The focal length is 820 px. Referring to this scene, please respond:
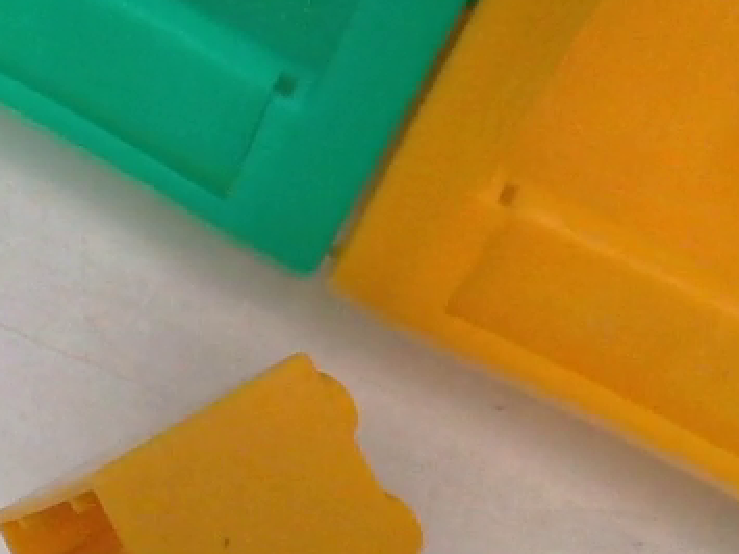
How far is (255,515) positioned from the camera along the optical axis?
79mm

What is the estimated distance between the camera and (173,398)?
13.9 centimetres

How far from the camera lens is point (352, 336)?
145 millimetres

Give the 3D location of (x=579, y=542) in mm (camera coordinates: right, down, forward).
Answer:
(36, 46, 147)

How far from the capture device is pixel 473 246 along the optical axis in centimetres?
10.5

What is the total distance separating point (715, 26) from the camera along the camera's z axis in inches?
6.31

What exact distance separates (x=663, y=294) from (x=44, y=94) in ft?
0.28

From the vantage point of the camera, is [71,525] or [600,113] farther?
[600,113]

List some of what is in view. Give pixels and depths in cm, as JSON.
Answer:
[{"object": "orange-yellow bin", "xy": [671, 294], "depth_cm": 10.5}]

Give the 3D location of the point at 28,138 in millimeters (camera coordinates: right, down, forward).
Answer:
(-61, -25, 141)

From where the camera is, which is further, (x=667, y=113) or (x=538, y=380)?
(x=667, y=113)

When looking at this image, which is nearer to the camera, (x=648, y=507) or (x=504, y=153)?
(x=504, y=153)

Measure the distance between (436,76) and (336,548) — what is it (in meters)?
0.05

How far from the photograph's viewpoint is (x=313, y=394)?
3.45 inches

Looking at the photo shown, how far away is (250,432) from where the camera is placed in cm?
8.2

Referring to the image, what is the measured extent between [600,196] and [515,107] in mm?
64

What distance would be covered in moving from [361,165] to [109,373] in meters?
0.06

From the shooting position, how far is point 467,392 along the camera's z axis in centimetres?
14.7
